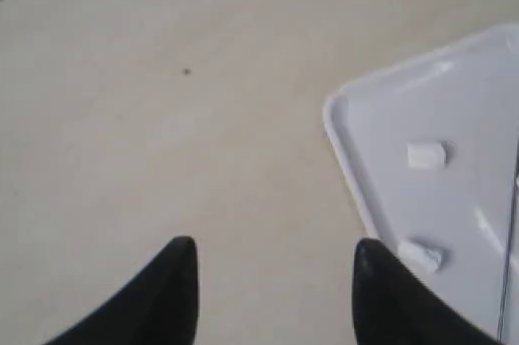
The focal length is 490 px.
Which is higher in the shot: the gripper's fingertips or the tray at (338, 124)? The tray at (338, 124) is higher in the shot.
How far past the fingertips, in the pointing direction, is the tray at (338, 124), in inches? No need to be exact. 11 inches or so.
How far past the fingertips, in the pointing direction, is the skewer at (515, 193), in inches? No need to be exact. 9 inches or so.
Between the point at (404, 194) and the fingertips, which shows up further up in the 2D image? In the 2D image, the point at (404, 194) appears further up.
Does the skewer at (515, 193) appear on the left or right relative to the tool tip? For the skewer at (515, 193), it's right.
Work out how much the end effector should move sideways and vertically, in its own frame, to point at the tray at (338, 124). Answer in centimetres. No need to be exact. The in-plane displacement from the gripper axis to the tray at (338, 124) amounts to 5 centimetres to the right and 6 centimetres down.
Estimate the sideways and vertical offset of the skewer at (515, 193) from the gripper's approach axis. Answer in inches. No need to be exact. Go 7 inches to the right and 4 inches down.
